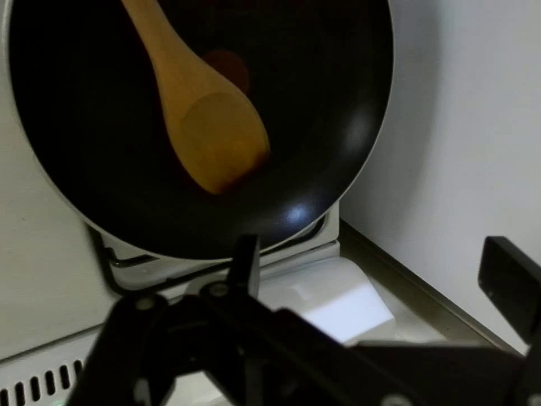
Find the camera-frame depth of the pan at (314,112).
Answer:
It's about 379 mm away.
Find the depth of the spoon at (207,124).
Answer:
It's about 316 mm away.
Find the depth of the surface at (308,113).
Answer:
It's about 378 mm away.
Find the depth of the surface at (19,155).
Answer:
It's about 307 mm away.
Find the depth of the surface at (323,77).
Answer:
It's about 371 mm away.
